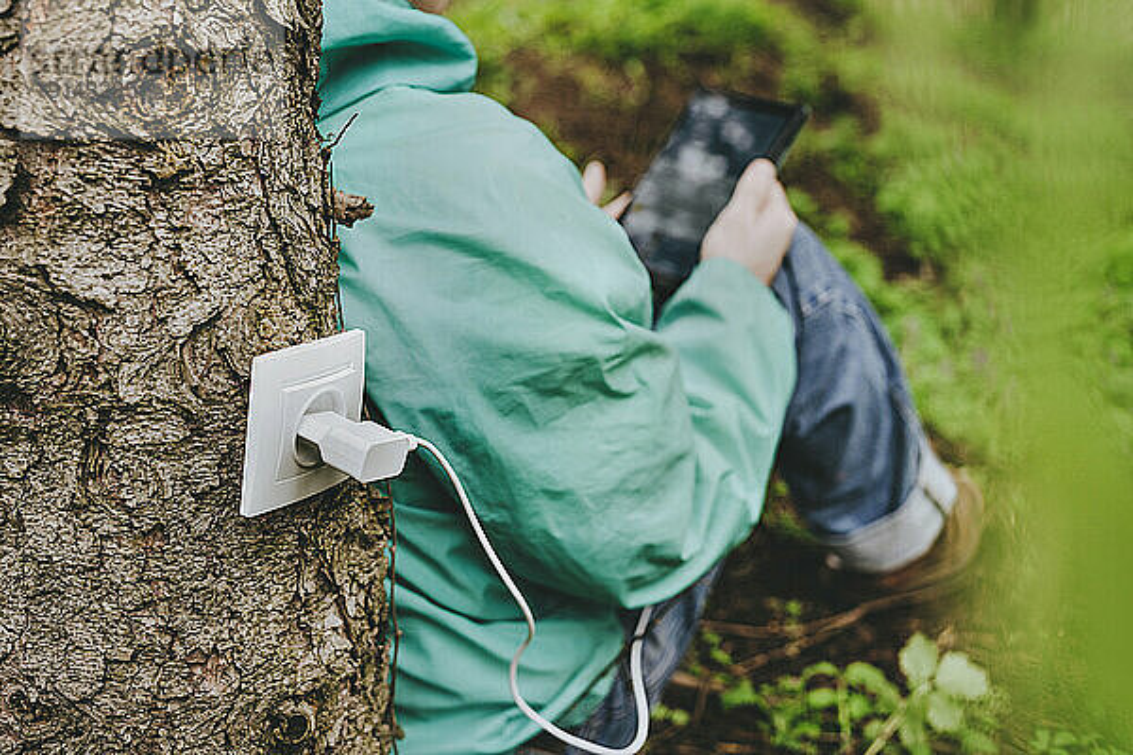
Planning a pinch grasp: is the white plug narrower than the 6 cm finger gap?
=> Yes.
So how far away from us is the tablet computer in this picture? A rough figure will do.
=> 141 cm.
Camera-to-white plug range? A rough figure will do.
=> 78 cm.
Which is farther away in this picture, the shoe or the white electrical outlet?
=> The shoe.
